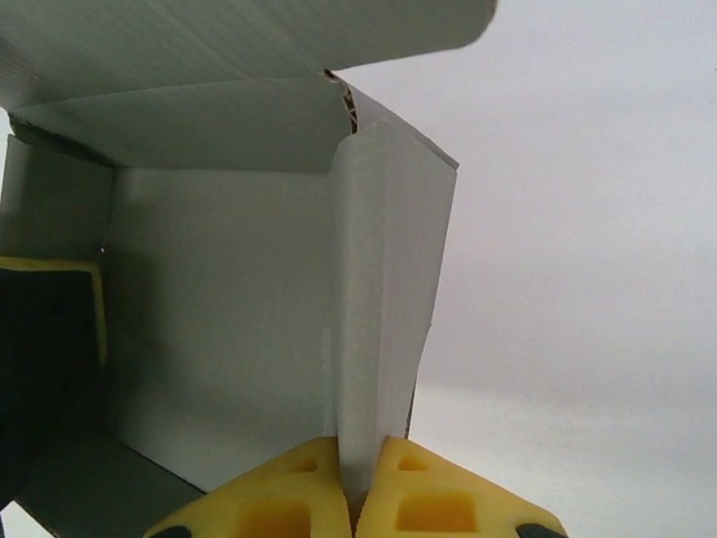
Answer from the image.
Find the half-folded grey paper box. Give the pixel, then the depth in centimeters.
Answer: (225, 304), 16.0 cm
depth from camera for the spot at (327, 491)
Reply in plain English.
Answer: About 7.2 cm.
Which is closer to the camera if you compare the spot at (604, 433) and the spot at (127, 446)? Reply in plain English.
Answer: The spot at (127, 446) sits closer.
